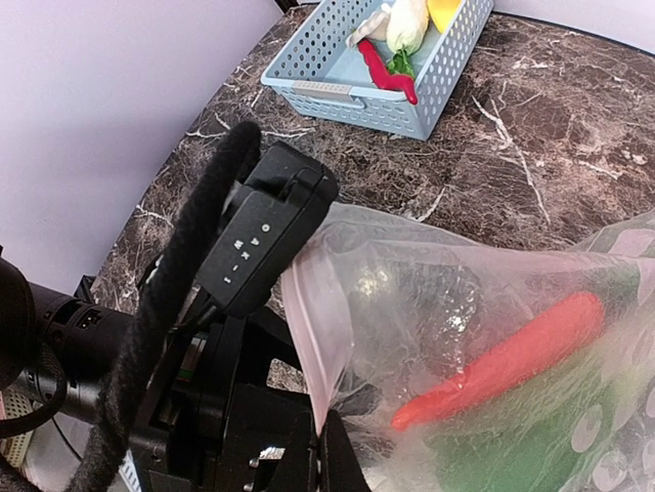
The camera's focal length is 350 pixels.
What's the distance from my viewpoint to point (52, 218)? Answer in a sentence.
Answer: The depth is 50.8cm.
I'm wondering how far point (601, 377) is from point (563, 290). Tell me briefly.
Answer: Approximately 7.6cm.
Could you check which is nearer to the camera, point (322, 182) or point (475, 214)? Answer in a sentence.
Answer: Point (322, 182) is nearer.
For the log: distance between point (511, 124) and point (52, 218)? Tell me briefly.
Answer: ~71.2cm
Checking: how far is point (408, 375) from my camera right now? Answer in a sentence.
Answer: The camera is 20.7cm from point (408, 375).
